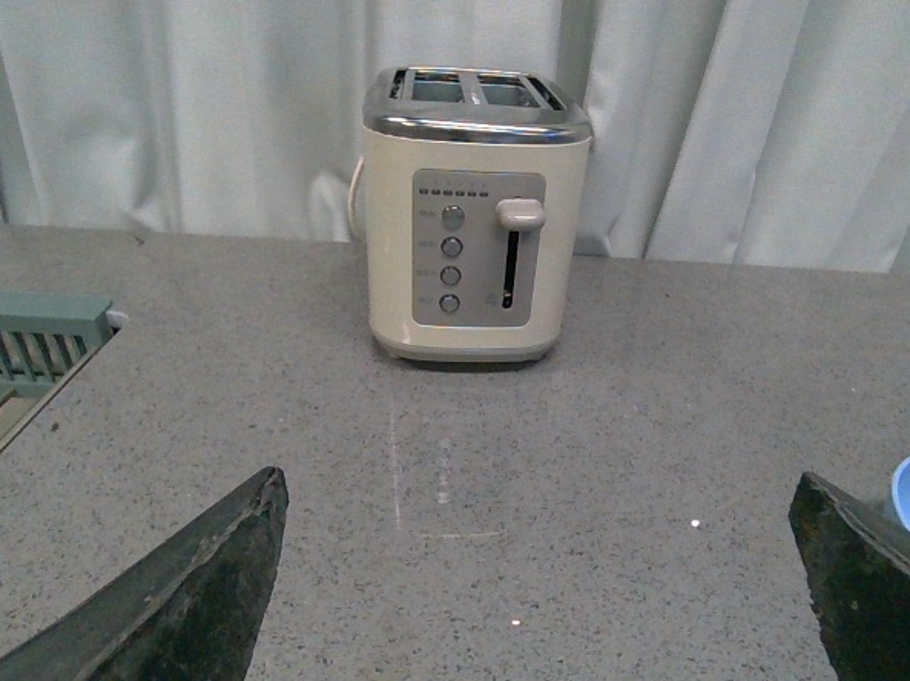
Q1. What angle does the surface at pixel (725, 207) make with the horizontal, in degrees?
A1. Roughly 80°.

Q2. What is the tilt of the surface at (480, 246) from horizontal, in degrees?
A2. Roughly 90°.

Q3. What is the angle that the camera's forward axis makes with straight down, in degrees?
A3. Roughly 60°.

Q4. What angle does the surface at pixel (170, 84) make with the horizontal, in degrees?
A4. Roughly 90°.

